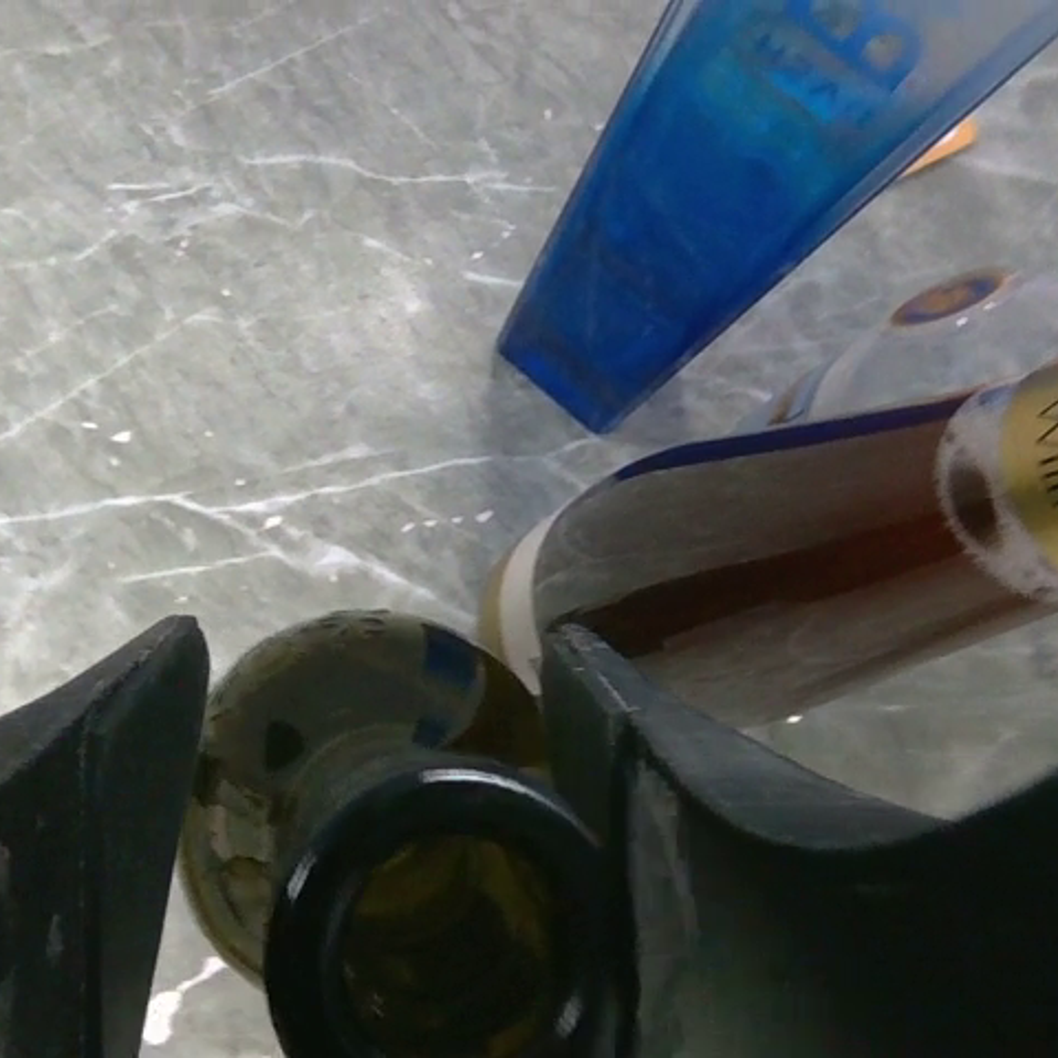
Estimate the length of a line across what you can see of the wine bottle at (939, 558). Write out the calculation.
True size ≈ 3.7 cm
Opposite edges: (895, 408), (965, 643)
Size in the image = √((965 − 895)² + (643 − 408)²) = 245 px
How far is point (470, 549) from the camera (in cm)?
37.7
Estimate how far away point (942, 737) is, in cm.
38.2
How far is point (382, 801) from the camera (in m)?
0.091
